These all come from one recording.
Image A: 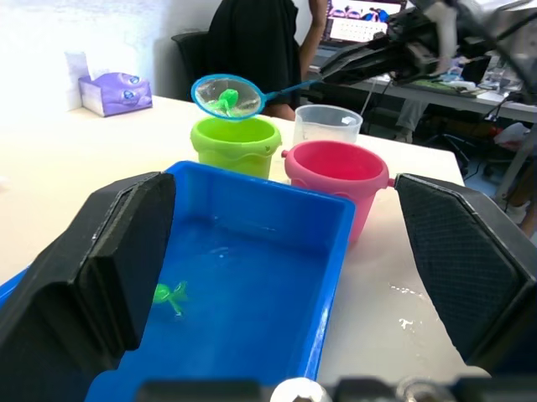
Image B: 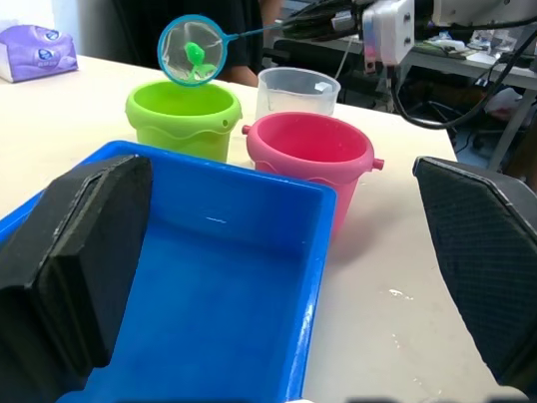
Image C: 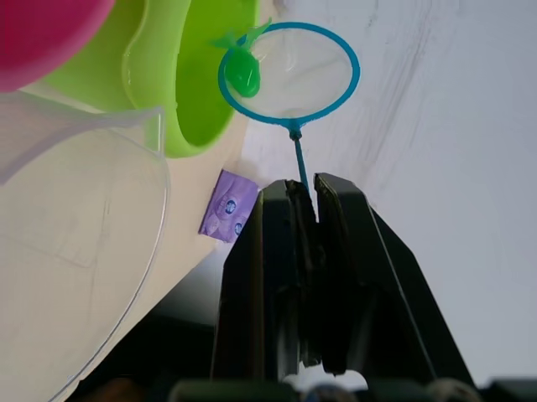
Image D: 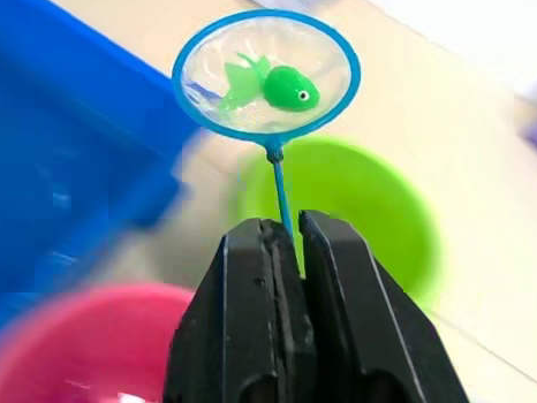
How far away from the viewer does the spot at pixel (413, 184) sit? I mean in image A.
8.8 cm
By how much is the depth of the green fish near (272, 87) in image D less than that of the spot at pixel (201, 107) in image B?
25.1 cm
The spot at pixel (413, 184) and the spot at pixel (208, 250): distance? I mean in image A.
26.2 cm
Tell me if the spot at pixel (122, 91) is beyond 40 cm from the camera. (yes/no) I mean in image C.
No
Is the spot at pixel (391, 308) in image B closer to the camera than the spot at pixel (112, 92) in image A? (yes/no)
Yes
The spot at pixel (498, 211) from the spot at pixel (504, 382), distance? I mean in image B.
3.0 cm
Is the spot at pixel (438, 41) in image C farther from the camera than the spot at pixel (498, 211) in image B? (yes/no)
Yes
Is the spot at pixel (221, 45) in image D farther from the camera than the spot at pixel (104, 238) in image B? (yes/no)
Yes
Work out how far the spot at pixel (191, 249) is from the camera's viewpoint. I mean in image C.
54.2 cm
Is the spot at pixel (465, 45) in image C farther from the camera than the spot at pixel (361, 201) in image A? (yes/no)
Yes
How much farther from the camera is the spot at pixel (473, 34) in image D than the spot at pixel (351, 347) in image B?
28.8 cm
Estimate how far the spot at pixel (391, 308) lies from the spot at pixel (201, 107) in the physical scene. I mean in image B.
27.7 cm
